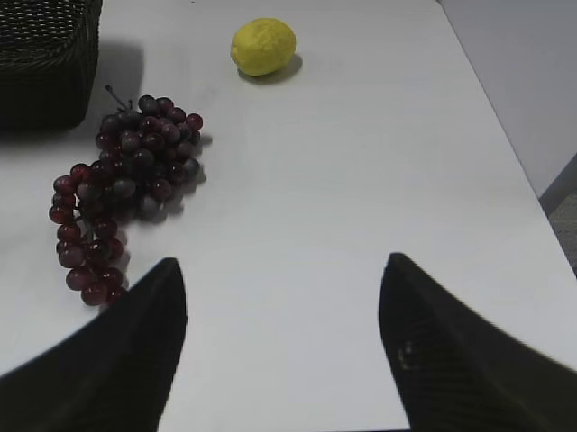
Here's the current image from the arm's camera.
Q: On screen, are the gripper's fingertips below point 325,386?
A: no
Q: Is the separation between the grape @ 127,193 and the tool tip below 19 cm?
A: no
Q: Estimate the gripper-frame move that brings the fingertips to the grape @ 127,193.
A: left: 12.5 cm, then down: 7.1 cm, then forward: 23.4 cm
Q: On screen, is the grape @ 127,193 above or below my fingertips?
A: above
